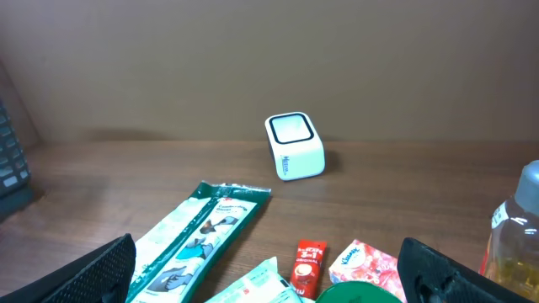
Question: How far must the jaws travel forward to reach the level of the packet @ column 365, row 265 in millimetres?
Answer: The approach depth from the fingertips to the packet @ column 365, row 265 is about 138 millimeters.

Question: What's the sideways correction so the jaws line up with the packet @ column 365, row 265 in millimetres?
Answer: Measured left/right from the fingertips, the packet @ column 365, row 265 sits 103 millimeters to the right.

Question: I need the offset from my fingertips to the red Nescafe stick @ column 306, row 273 along my own left/right, up/down and forward/back axes. In millimetres, please.
Answer: To bring the fingertips to the red Nescafe stick @ column 306, row 273, the gripper must move 42 millimeters to the right, 172 millimeters down and 142 millimeters forward.

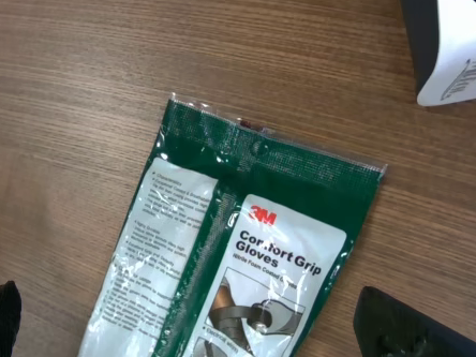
Question: How far must the jaws travel forward to reach the level of the long green glove package @ column 249, row 208 in millimetres?
Answer: The approach depth from the fingertips to the long green glove package @ column 249, row 208 is about 112 millimeters.

Question: What's the sideways correction so the jaws line up with the long green glove package @ column 249, row 208 in millimetres?
Answer: Measured left/right from the fingertips, the long green glove package @ column 249, row 208 sits 37 millimeters to the right.

